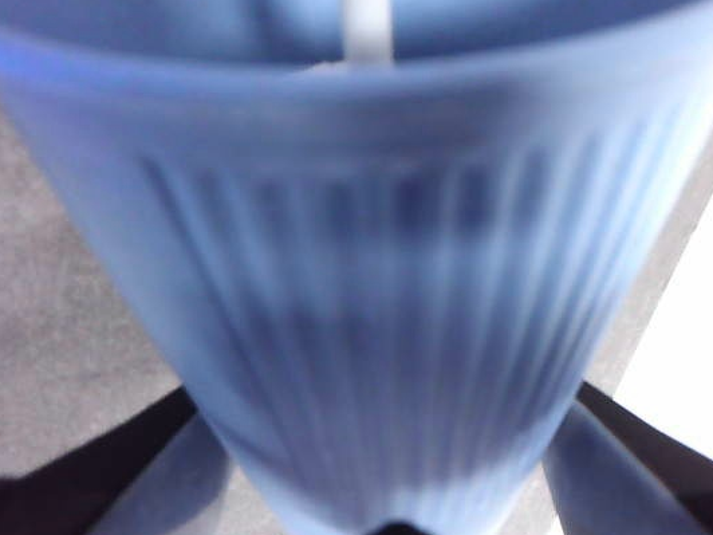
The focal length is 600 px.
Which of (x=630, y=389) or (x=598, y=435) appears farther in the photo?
(x=630, y=389)

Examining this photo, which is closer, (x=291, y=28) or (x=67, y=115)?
(x=67, y=115)

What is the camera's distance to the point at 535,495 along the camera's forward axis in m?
0.686

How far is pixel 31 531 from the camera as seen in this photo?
0.064 meters

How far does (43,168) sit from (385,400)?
1.80 inches

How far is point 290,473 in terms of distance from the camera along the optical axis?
0.289ft

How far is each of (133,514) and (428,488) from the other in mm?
40

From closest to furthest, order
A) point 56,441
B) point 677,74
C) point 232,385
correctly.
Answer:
1. point 677,74
2. point 232,385
3. point 56,441

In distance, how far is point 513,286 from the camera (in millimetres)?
63

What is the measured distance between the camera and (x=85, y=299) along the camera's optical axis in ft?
0.586

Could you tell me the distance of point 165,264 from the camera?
2.57 inches

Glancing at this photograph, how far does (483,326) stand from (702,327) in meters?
0.667

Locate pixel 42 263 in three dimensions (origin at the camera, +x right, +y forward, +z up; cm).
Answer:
(-8.2, 16.5, 0.1)

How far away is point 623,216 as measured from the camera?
0.207 feet

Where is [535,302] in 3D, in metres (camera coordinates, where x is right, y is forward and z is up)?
(0.020, 0.066, -0.004)

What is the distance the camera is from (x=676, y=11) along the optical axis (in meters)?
0.078

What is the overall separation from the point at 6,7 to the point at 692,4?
0.263 ft

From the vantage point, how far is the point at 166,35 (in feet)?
0.323

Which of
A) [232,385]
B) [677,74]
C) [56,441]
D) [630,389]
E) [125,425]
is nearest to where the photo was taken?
[677,74]

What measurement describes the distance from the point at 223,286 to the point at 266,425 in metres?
0.026

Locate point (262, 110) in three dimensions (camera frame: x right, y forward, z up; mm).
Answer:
(-8, 49, 13)

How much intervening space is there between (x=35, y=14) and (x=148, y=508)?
0.219 feet

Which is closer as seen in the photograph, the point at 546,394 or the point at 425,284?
the point at 425,284
